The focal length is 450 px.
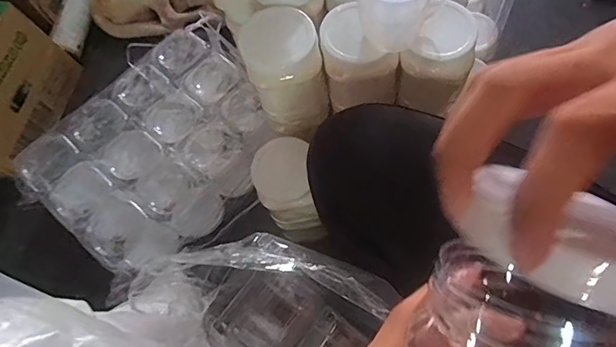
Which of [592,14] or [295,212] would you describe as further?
[592,14]

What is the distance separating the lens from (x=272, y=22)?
552 millimetres

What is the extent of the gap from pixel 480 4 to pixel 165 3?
70.2 cm

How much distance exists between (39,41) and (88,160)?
0.301 m

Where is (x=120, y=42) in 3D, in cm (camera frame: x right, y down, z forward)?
(-43.5, -31.3, 112.7)

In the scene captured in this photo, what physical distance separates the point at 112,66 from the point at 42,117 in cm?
20.2

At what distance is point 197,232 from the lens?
2.913ft

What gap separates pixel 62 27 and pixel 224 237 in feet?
1.940

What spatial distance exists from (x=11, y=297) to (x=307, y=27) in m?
0.398

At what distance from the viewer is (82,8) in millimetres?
1056

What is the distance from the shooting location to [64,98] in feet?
3.412

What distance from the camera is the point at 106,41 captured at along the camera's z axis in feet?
3.651

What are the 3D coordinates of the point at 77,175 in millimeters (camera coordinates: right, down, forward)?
(-378, 1, 825)

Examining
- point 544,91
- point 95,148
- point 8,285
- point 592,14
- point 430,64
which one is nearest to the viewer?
point 544,91

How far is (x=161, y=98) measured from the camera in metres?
0.891

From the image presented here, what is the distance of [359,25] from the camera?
52.4 centimetres

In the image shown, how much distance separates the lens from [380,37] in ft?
1.686

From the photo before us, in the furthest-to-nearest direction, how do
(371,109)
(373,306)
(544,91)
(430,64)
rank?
(430,64)
(371,109)
(373,306)
(544,91)

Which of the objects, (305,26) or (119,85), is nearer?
(305,26)

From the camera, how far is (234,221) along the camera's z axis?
36.70 inches

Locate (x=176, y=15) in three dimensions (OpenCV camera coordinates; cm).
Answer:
(-29.7, -36.6, 107.6)

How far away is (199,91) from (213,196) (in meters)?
0.192

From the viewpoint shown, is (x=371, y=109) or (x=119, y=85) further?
(x=119, y=85)
